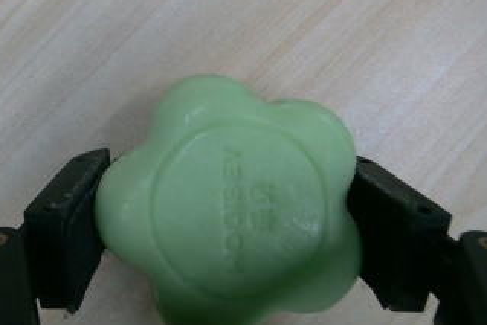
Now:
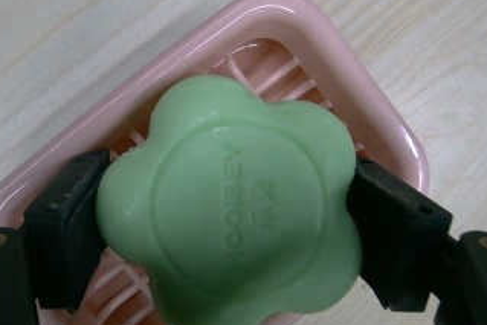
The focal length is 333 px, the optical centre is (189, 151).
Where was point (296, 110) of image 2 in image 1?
moved
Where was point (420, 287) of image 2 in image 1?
on the gripper
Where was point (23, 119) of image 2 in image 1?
out of view
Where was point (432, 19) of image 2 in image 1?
out of view
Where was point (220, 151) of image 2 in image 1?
moved
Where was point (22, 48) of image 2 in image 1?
out of view
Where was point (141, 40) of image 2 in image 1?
out of view
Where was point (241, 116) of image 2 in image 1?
moved
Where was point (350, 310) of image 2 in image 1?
out of view
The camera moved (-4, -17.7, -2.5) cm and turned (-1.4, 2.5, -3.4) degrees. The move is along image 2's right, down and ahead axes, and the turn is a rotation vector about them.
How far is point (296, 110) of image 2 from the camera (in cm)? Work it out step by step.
In image 1: it moved, so can't triangulate
Estimated depth ≈ 7.6 cm
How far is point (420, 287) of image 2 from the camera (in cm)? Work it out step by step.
In image 1: it moves with the camera, so can't triangulate
Estimated depth ≈ 6.9 cm
